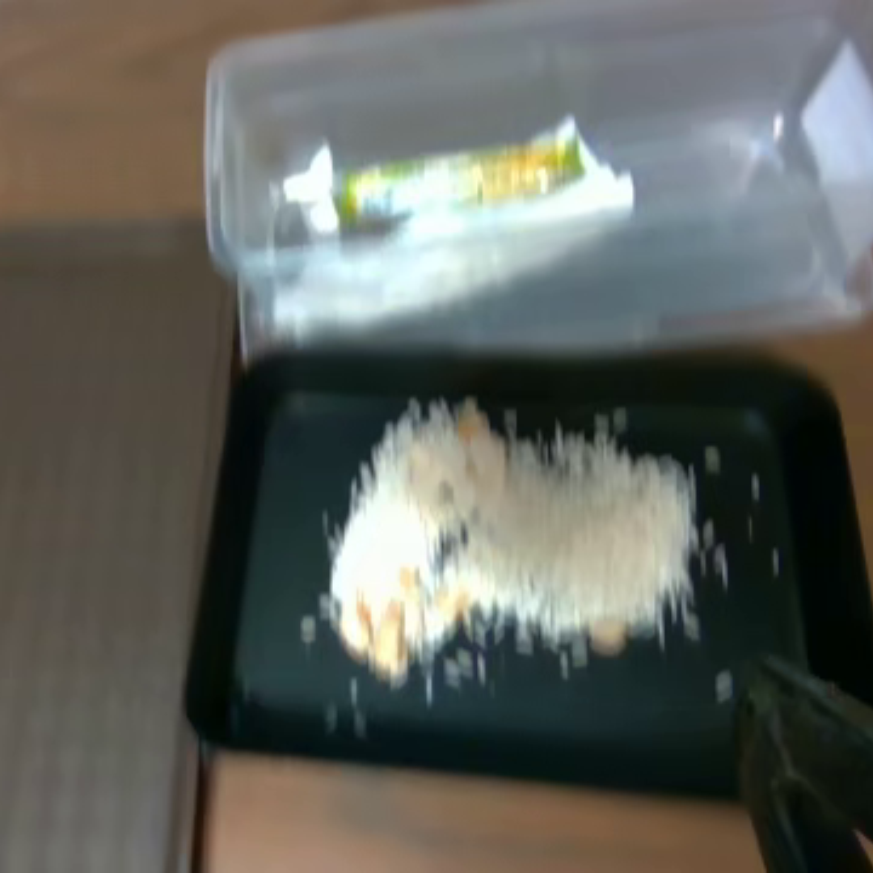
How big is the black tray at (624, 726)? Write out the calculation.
True size ≈ 27.8 cm
Opposite edges: (208, 572), (865, 576)
Size in the image = √((865 - 208)² + (576 - 572)²) = 657 px
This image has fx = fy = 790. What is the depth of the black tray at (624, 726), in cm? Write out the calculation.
Depth = focal length × true size / size in the image = 790 × 27.8 / 657 = 33.4 cm
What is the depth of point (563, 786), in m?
0.325
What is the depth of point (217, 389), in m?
0.419
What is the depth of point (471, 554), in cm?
36.6
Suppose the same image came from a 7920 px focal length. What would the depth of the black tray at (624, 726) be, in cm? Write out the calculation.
Depth = focal length × true size / size in the image = 7920 × 27.8 / 657 = 335.1 cm
